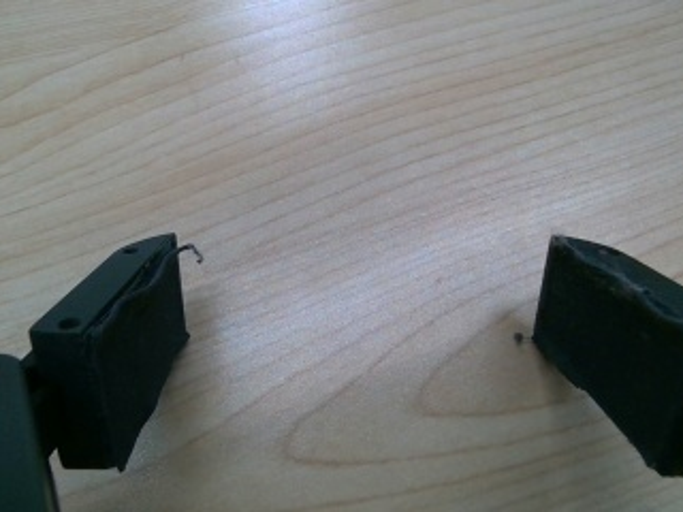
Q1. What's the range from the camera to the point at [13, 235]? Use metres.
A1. 0.109 metres.

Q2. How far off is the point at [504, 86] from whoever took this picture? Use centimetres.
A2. 14.0 centimetres.

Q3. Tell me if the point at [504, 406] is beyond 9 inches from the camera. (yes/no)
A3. No.

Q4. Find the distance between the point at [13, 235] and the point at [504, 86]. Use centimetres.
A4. 14.1 centimetres.

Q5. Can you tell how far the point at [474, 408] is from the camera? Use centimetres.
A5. 9.8 centimetres.

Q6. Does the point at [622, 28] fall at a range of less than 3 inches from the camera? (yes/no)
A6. No.

